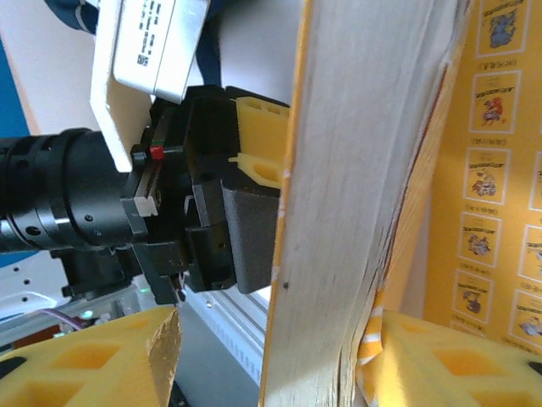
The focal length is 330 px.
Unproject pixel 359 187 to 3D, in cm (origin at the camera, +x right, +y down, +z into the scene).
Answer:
(1.8, -0.3, 6.8)

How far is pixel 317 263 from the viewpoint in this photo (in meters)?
0.070

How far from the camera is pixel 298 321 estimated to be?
0.075 metres

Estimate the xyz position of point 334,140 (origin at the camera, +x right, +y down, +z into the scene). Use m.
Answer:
(0.012, -0.012, 0.061)

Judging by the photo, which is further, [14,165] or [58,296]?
[58,296]

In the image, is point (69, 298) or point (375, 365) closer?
point (375, 365)

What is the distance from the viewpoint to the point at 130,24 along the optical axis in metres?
0.104

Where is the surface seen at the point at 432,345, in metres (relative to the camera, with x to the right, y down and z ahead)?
(0.035, 0.030, 0.070)

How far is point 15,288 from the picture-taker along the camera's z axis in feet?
1.176

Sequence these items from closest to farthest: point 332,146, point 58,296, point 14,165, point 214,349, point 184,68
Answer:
point 332,146
point 184,68
point 14,165
point 58,296
point 214,349

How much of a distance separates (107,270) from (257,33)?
336 millimetres

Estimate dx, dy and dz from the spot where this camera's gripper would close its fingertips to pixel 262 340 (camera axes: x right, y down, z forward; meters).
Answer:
(-0.008, 0.106, 0.245)

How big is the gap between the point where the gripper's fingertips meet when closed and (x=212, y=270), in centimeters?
5.6

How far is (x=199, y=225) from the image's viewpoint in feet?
0.427

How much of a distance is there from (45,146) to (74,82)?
57.8 cm

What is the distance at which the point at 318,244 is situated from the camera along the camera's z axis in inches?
2.71

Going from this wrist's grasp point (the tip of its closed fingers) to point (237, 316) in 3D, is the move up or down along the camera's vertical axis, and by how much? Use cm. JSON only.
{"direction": "down", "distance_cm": 9.3}

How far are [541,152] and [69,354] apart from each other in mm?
150

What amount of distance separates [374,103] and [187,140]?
9.0 cm

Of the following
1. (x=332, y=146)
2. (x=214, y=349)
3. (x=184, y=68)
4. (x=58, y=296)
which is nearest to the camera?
(x=332, y=146)

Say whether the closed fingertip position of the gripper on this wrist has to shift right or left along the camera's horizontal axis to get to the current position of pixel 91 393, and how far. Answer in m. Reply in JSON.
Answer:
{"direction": "left", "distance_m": 0.031}

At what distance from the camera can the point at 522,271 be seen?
0.127 m

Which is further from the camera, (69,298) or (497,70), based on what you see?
(69,298)

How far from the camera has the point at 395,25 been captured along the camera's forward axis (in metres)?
0.058

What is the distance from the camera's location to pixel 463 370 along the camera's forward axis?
6.9 centimetres

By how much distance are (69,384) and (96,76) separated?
0.311 feet
